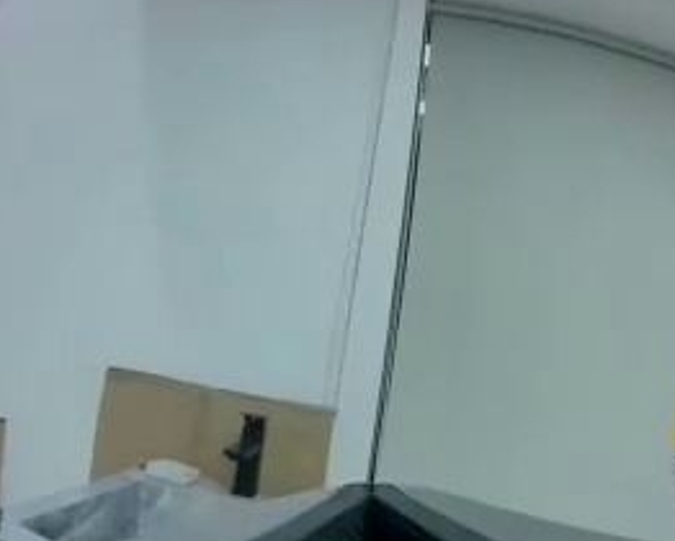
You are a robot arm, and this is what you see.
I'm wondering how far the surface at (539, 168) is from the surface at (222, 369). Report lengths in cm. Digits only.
114.8
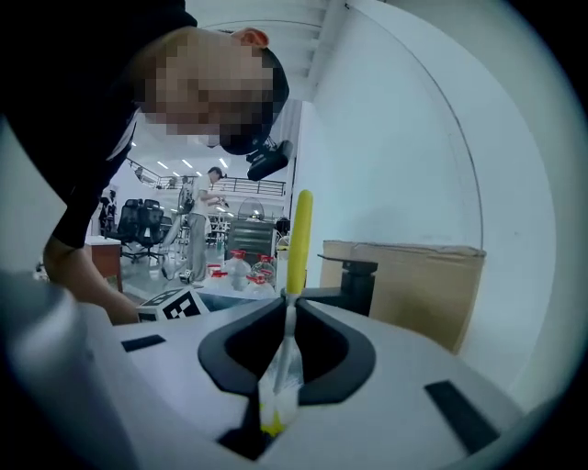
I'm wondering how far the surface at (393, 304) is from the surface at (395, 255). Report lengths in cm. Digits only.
9.2
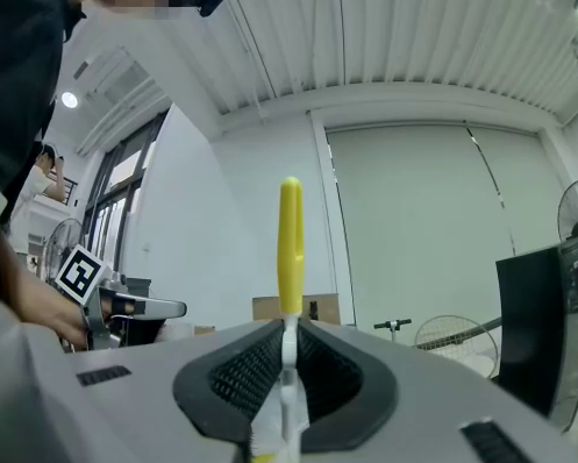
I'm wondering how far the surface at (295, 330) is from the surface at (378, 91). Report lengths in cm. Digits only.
211.1
